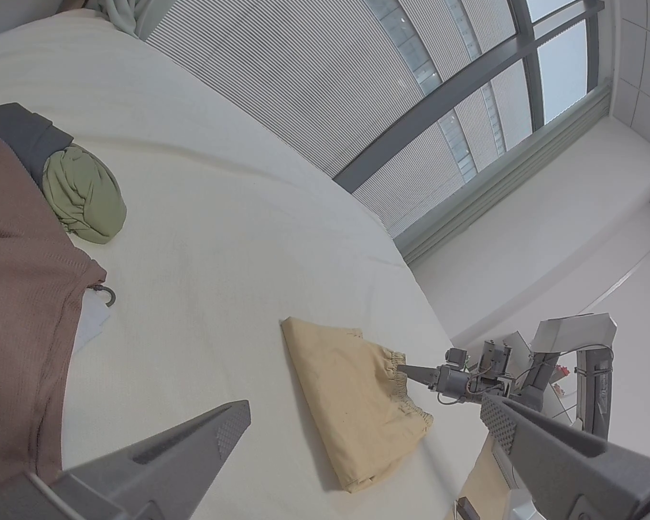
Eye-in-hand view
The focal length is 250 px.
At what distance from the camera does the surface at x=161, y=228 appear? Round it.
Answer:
About 13 in from the camera.
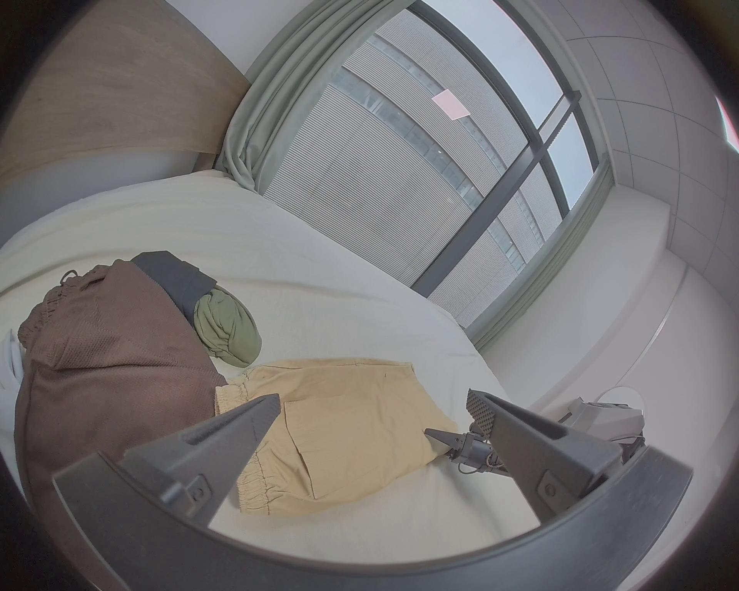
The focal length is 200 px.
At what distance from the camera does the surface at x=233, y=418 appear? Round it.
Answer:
About 2 in from the camera.
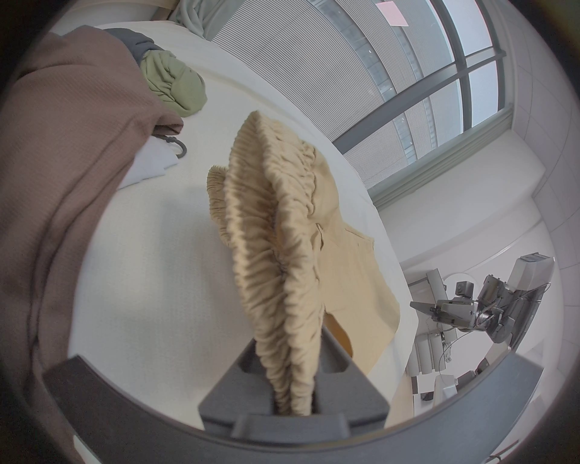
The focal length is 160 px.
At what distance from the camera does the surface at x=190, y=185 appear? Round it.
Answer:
About 5 in from the camera.
